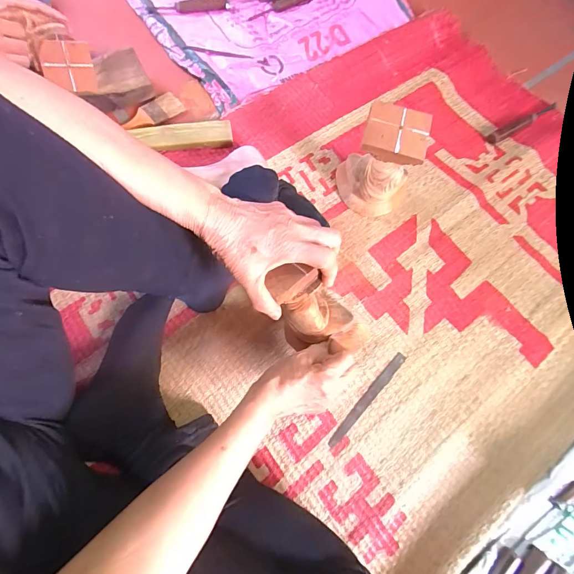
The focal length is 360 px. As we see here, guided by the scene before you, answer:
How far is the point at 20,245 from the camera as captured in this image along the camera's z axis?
201 millimetres

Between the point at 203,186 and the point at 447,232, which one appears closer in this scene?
the point at 203,186

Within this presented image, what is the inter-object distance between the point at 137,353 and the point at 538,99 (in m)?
0.832

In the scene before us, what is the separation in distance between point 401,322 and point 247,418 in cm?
28.1

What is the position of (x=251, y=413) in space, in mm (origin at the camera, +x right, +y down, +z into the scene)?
(-37, 130, 372)

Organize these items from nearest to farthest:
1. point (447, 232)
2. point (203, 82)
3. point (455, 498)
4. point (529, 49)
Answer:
point (455, 498)
point (447, 232)
point (203, 82)
point (529, 49)

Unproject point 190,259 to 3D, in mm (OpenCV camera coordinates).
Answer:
(-104, -30, 392)

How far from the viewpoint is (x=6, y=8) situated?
0.565 m

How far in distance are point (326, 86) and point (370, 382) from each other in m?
0.527

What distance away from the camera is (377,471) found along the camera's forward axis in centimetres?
46.9

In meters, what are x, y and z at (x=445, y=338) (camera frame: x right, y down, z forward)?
(0.232, 0.075, 0.529)

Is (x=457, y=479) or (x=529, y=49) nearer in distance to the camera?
(x=457, y=479)

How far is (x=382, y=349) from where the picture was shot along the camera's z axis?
522 mm

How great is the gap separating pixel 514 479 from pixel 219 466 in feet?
1.218

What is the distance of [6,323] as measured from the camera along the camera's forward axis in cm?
23.8

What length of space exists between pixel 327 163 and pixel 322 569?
54.9 cm

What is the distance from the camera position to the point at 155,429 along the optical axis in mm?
422

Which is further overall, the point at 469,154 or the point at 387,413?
the point at 469,154

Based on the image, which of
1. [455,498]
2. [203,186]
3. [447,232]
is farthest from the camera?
[447,232]

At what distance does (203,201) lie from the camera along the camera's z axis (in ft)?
1.068

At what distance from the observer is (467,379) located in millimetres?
508

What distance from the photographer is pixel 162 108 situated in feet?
2.051

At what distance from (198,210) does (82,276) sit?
10.9 centimetres
